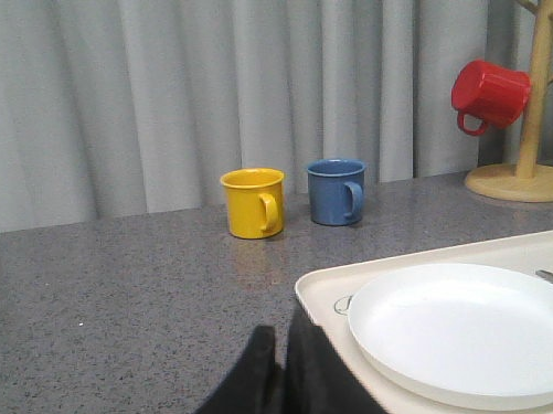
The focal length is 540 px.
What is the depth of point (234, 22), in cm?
69.6
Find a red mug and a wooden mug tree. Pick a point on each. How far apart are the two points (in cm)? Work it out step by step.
Red mug: at (490, 93), depth: about 67.4 cm
Wooden mug tree: at (527, 181), depth: about 75.0 cm
Offset in the image plane: about 12.8 cm
Depth offset = 75.0 - 67.4 = 7.6 cm
Total distance = sqrt(offset in the image plane^2 + depth offset^2) = sqrt(12.8^2 + 7.6^2) = 14.9 cm
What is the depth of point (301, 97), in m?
0.77
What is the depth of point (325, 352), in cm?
10.1
